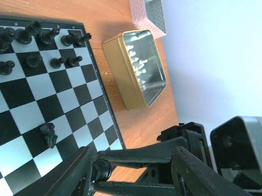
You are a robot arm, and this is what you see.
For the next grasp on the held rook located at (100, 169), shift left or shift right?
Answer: Left.
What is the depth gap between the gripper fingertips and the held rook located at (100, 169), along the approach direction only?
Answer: Approximately 1.1 cm.
